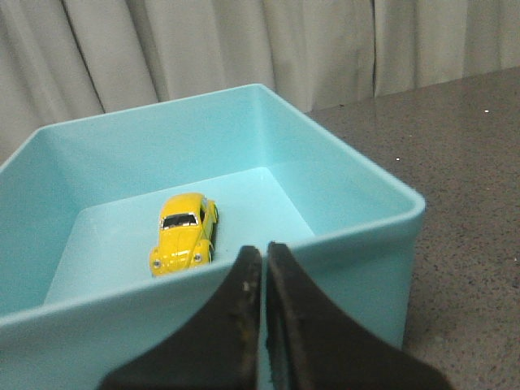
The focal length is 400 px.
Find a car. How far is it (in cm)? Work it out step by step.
Pixel: (188, 218)
Edges: (158, 231), (212, 240)
Apparent span = sqrt((212 - 158)^2 + (240 - 231)^2) = 55 px
Actual span ≈ 4.4 cm
Depth = focal length * actual span / apparent span = 400 * 4.4 / 55 = 32.0 cm
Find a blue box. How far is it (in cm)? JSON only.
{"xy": [85, 187], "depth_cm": 44.4}
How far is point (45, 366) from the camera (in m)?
0.157
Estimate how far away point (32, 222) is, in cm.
33.3
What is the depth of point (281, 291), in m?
0.084
